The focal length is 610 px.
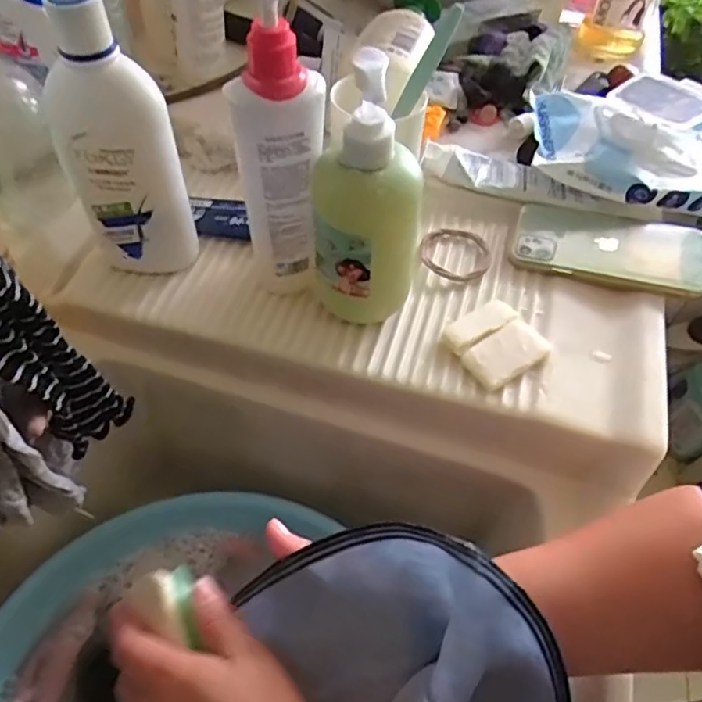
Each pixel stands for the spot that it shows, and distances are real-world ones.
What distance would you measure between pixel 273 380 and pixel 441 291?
0.149 m

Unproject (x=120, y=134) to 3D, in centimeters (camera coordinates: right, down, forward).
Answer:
(-14.5, -13.6, 38.2)

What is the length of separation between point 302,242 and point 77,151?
15.6 cm

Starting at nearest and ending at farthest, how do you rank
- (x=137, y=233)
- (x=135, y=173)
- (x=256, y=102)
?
(x=256, y=102), (x=135, y=173), (x=137, y=233)

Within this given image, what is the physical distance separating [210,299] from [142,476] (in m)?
0.218

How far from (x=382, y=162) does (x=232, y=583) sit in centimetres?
34.5

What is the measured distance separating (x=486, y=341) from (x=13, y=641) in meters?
0.409

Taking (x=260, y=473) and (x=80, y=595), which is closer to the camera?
(x=80, y=595)

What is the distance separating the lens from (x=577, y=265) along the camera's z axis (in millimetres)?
480

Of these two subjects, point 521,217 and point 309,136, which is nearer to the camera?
point 309,136

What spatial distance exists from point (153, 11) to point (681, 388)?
1.414 metres

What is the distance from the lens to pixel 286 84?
34.3 centimetres

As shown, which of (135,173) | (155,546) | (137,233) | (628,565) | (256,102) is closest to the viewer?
(628,565)

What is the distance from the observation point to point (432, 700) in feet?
0.933

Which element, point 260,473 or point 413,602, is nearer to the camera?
point 413,602

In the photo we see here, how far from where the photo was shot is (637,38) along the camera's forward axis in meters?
0.698

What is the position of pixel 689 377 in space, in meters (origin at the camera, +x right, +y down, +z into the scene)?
(0.830, 0.066, 1.494)

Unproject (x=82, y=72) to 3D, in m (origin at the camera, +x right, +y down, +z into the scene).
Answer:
(-0.158, -0.164, 0.359)

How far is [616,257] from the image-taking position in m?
0.483

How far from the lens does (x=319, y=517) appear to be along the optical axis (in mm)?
498

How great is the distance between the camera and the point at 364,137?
34.1cm

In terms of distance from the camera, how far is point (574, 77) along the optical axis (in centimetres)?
69.2

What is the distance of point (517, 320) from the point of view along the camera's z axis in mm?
448
